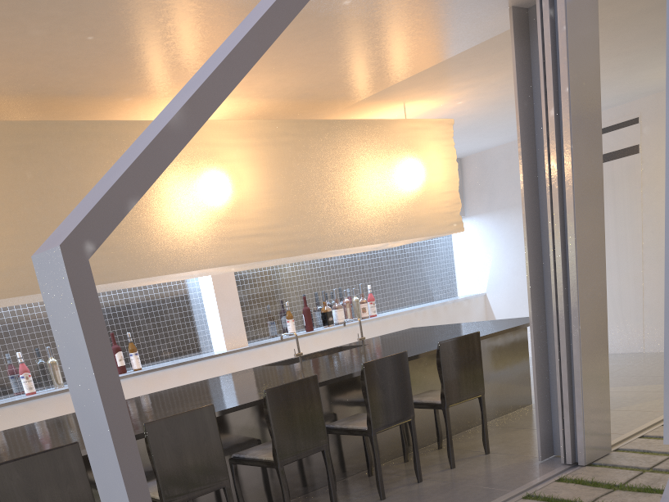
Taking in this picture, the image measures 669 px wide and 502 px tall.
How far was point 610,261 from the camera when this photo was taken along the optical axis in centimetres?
396

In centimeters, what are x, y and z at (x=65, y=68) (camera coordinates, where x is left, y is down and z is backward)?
(64, -40, -187)

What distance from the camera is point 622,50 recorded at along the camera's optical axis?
9.28 ft

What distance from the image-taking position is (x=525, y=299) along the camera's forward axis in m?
4.37

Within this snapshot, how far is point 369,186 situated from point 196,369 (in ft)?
3.80

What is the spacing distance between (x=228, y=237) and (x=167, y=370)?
104 centimetres

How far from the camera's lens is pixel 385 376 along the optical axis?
200cm

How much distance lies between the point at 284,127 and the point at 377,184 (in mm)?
430

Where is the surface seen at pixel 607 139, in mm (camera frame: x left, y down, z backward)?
(-1398, -516, -3989)

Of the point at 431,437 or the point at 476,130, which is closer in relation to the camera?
the point at 431,437

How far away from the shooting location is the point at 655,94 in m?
3.81

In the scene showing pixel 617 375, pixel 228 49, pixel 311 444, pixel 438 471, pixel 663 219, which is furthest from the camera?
pixel 663 219

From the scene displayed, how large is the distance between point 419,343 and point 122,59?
1.36 m

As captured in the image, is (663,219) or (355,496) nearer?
(355,496)

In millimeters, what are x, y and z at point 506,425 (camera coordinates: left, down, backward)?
(-684, 650, -2635)

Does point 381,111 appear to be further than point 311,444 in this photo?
Yes

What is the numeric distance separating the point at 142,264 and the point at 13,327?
1.16 m

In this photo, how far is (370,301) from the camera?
4.09 meters

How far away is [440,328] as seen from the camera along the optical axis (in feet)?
10.3

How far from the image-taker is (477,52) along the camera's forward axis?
2.48 metres

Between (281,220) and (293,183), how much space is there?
0.13 meters

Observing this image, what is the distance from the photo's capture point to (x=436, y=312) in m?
4.29

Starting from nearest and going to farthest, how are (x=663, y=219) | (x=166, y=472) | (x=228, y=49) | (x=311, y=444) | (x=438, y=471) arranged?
1. (x=228, y=49)
2. (x=166, y=472)
3. (x=311, y=444)
4. (x=438, y=471)
5. (x=663, y=219)
